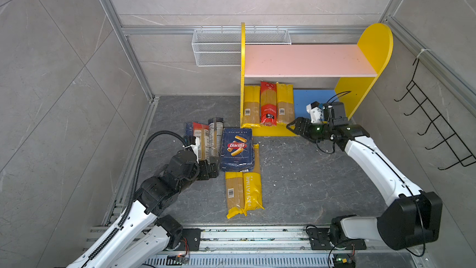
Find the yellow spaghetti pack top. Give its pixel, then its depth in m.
(251, 94), 1.000 m
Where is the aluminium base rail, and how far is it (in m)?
(189, 246), 0.733 m
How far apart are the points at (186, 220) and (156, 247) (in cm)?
20.5
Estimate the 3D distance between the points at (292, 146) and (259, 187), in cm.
27.7
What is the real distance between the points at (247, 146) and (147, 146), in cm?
48.3
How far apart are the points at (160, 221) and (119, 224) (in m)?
0.24
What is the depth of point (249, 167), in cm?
87.0
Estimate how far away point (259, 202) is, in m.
0.81
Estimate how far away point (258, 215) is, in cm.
80.9
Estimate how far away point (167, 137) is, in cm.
105.0
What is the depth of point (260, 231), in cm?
77.9
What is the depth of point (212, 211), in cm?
81.9
